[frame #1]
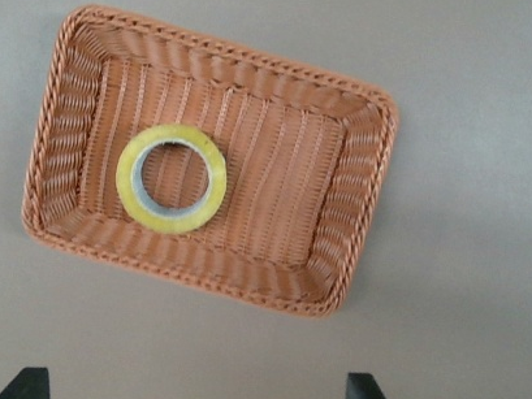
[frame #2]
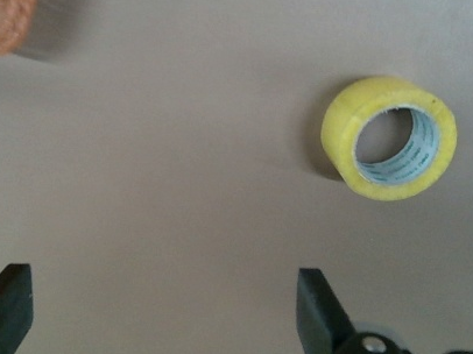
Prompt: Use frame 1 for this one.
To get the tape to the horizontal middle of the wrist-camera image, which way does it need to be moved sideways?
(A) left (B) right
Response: (B)

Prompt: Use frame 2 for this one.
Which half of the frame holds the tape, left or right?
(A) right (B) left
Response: (A)

